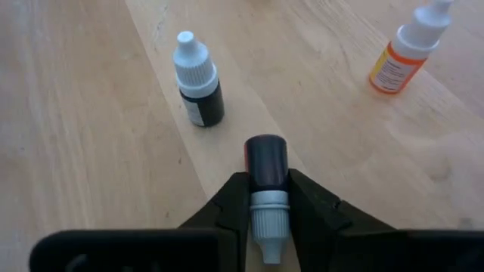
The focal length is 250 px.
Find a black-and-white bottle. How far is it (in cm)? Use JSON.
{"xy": [197, 76], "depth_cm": 9.2}
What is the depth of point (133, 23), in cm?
14.4
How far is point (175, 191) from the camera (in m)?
0.10
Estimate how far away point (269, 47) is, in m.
0.13
